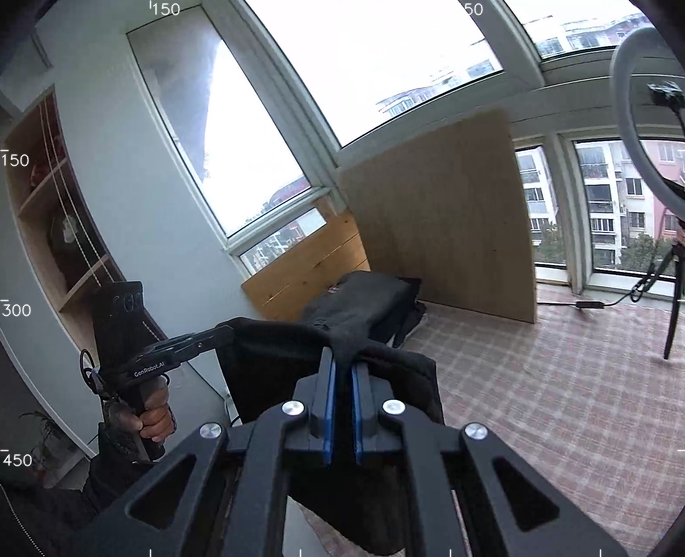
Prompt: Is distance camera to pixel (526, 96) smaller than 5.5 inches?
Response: no

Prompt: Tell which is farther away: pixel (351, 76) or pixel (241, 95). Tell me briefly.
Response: pixel (241, 95)

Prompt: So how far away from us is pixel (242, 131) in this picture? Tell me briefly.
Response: Close to 31.3 inches.

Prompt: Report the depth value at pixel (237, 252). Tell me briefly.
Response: Maybe 29.3 inches.

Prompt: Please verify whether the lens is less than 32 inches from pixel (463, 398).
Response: yes

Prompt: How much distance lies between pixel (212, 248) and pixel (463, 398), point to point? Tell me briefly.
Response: Straight line: 28.0 inches.

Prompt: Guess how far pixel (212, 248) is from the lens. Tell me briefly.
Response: 27.4 inches, roughly.

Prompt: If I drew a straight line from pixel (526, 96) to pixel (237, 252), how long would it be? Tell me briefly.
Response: It's about 31.3 inches.

